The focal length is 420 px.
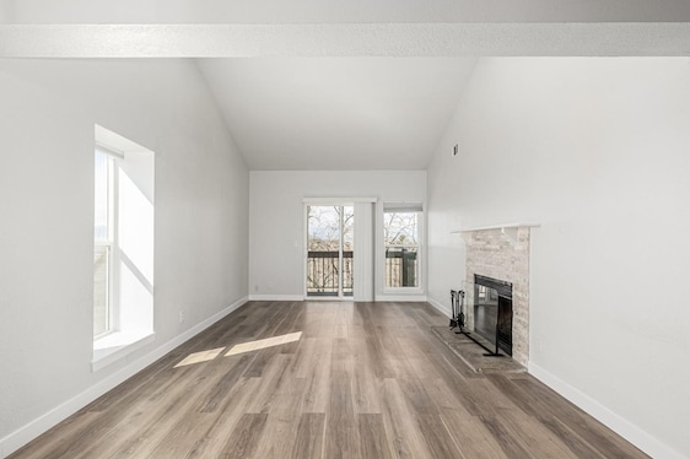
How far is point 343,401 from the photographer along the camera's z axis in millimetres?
3017

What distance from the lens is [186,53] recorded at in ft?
6.95

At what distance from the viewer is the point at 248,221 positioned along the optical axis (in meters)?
8.49

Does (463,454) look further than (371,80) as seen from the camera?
No

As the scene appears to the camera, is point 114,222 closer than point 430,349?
Yes

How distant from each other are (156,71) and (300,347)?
318 centimetres

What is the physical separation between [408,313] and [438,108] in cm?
329

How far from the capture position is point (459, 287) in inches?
237

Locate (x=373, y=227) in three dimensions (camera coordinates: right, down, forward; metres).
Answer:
(0.58, -0.03, 8.55)

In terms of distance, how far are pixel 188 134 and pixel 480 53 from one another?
386 cm

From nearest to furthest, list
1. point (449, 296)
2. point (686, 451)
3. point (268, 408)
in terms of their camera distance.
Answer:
point (686, 451) → point (268, 408) → point (449, 296)

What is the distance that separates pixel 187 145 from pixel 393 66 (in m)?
2.85

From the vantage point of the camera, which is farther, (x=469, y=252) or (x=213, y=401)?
(x=469, y=252)

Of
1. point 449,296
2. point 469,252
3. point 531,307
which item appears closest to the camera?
point 531,307

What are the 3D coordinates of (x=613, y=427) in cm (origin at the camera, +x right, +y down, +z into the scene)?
(166, 123, 261)

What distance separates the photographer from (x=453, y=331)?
541 cm

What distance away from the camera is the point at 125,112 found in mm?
3519

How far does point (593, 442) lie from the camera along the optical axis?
2450 millimetres

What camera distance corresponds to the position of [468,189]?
577 cm

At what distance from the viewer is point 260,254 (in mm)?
8484

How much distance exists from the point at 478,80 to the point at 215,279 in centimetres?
447

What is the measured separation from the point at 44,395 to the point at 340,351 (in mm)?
2669

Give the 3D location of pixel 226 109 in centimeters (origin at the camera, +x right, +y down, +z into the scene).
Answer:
(-182, -183, 644)
